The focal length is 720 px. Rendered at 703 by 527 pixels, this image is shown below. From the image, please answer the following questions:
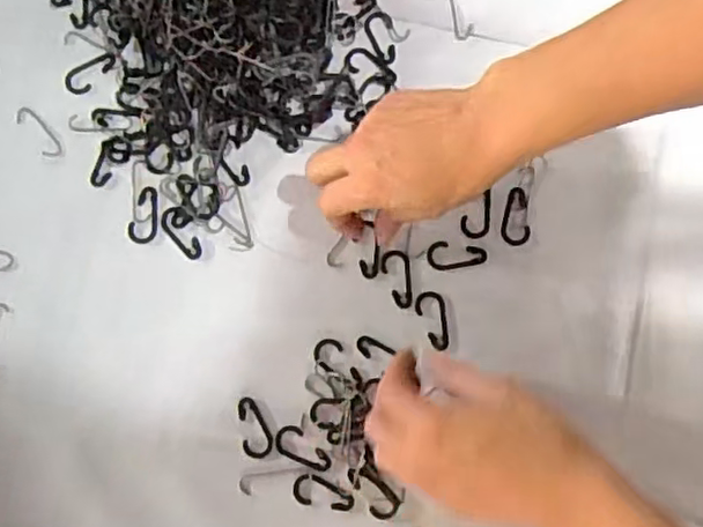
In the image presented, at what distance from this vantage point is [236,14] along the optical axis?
17.97 inches

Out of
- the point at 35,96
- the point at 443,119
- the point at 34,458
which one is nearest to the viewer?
the point at 443,119

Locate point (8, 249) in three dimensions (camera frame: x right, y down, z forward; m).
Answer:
(-0.218, -0.009, 0.460)

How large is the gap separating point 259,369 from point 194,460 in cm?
6.6

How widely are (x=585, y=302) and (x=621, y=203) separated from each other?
0.07 metres

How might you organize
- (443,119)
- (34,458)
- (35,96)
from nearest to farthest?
(443,119)
(34,458)
(35,96)

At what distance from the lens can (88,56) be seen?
0.48 m

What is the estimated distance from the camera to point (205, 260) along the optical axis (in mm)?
456

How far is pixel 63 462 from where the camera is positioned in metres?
0.43

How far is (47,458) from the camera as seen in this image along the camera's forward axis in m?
0.43

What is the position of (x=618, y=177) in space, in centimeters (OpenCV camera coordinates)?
(16.8, -5.4, 45.7)

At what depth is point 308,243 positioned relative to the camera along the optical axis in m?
0.46

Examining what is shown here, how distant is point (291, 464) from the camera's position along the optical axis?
432mm

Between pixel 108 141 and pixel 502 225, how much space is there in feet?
0.85

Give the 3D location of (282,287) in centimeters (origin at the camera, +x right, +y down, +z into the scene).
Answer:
(-4.3, 1.5, 45.4)

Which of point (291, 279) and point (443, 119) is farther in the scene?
point (291, 279)

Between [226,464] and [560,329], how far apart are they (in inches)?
8.59

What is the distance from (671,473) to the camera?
42.8cm

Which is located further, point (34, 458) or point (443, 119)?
point (34, 458)

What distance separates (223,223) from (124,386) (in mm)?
117

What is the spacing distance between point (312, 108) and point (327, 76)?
2.3 cm

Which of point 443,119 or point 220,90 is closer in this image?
point 443,119

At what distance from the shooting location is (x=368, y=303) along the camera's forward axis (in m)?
0.45
